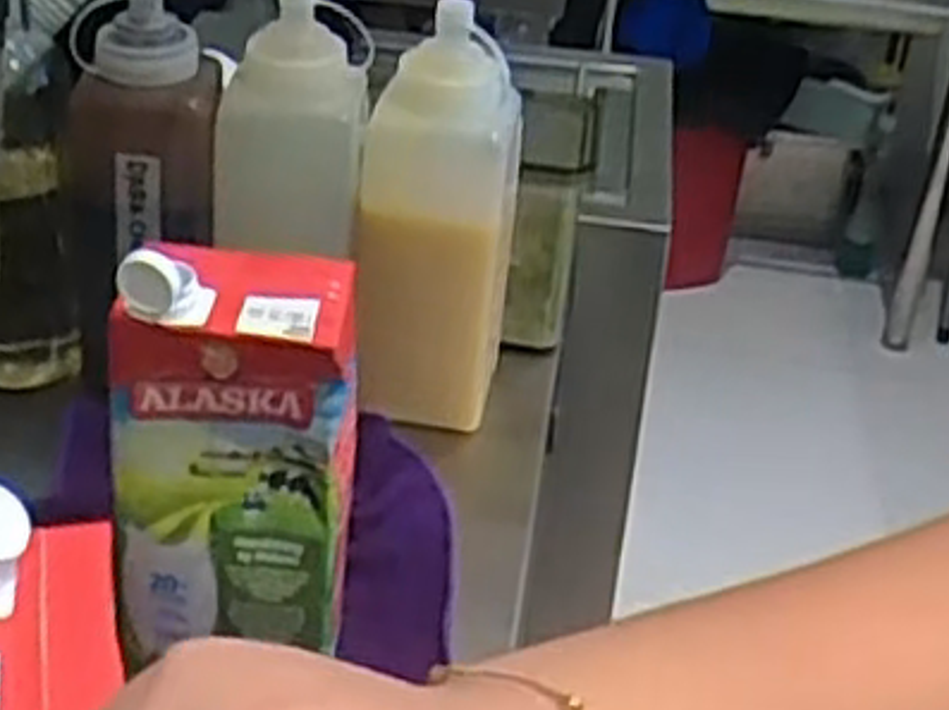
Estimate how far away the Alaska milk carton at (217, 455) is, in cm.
61.0
